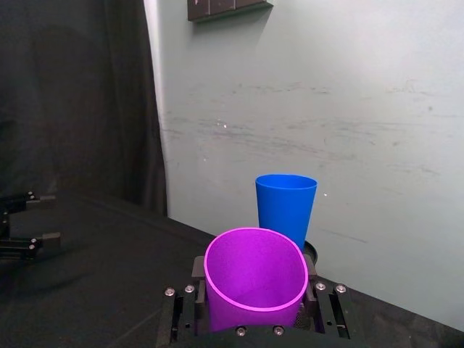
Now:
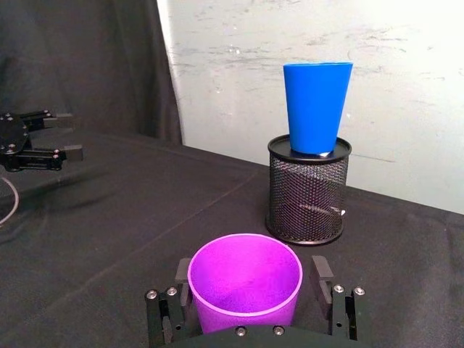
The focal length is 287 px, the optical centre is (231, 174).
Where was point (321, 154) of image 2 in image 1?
hidden
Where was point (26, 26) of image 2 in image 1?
[27, 94]
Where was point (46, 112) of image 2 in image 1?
[29, 194]
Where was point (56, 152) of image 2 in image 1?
[32, 242]
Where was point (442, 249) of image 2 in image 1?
out of view
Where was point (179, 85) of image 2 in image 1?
[168, 149]
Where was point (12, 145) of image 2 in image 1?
out of view
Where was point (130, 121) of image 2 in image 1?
[116, 182]
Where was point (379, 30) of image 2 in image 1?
[351, 123]
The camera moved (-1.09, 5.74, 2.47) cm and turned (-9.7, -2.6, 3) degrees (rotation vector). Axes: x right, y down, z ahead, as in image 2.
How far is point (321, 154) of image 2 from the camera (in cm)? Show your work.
In image 1: hidden, so can't triangulate
Estimated depth ≈ 27.9 cm
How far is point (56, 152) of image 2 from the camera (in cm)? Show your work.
In image 1: (32, 242)
Lens distortion: small
Corrected for the turn = (32, 242) rotated by (9.7, 2.6, -3) degrees = (58, 200)
Parallax in y = 200 - 152 = 48 px
Pixels from centre = 200 - 174 = 26 px
Depth = (focal length · move down - pixels from centre · move ahead) / parallax = (287 · 5.74 - 26 · 2.47) / 48 = (1647.38 - 64.22) / 48 = 1583.16 / 48 = 33.0 cm
